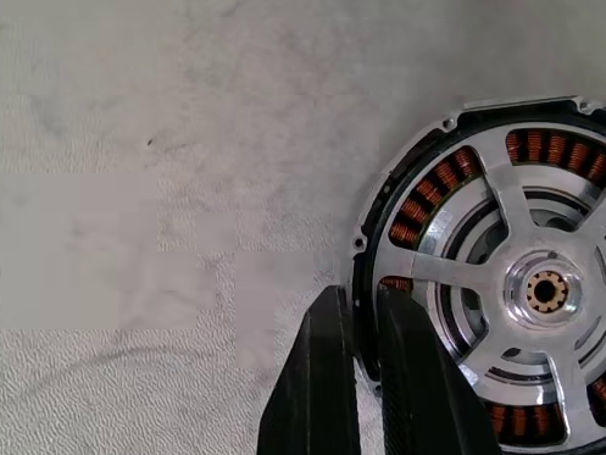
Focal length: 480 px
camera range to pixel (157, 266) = 12.5 centimetres
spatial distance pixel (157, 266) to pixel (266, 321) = 3.2 centimetres
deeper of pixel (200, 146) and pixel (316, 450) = pixel (200, 146)
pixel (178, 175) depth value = 13.0 centimetres
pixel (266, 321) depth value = 12.8 centimetres
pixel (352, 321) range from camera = 10.2 centimetres
